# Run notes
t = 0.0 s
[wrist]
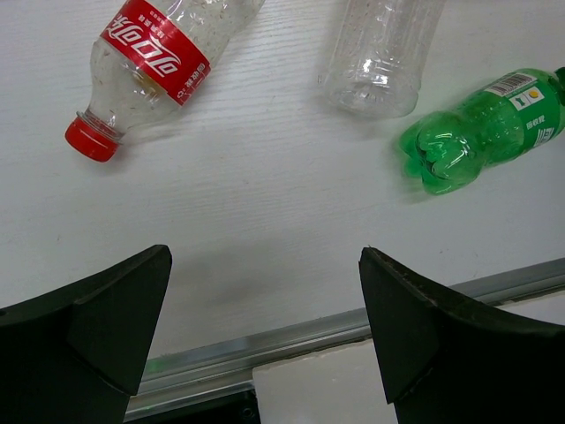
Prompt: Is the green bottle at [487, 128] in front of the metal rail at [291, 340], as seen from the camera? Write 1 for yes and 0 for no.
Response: 1

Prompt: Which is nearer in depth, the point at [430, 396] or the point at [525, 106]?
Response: point at [430, 396]

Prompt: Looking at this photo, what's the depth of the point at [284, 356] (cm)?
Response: 31.3

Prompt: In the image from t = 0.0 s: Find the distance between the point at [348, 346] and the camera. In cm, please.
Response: 31.7

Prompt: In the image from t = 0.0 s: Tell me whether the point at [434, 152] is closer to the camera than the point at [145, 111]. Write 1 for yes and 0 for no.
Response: 0

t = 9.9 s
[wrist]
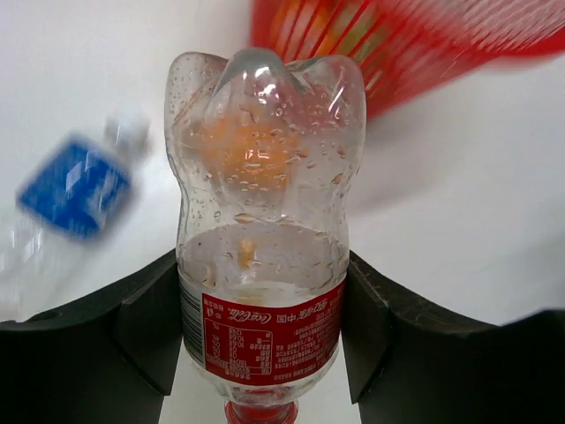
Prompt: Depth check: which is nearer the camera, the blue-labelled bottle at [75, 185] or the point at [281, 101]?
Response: point at [281, 101]

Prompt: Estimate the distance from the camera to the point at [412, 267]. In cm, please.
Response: 38.0

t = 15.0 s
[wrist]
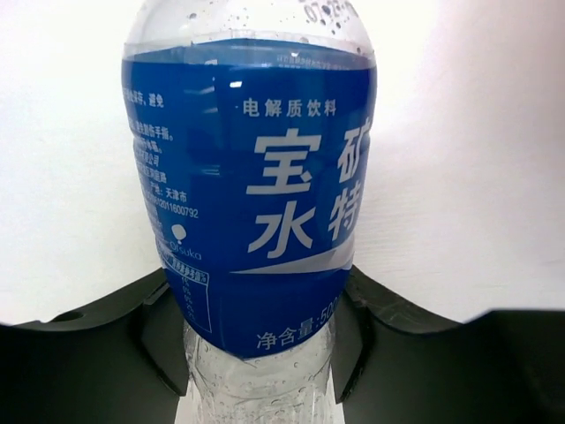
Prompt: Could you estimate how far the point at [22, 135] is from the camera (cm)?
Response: 21.6

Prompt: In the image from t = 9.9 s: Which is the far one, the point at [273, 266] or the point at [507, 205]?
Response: point at [507, 205]

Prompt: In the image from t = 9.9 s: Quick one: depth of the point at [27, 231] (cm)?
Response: 29.5

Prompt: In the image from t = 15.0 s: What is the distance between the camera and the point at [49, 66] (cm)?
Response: 20.2

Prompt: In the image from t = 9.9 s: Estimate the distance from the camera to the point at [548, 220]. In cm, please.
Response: 43.2

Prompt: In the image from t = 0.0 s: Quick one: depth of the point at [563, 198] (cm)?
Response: 33.0

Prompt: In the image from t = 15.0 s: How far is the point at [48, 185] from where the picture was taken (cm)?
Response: 22.7

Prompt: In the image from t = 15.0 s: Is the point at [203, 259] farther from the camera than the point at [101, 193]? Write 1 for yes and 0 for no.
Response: 0

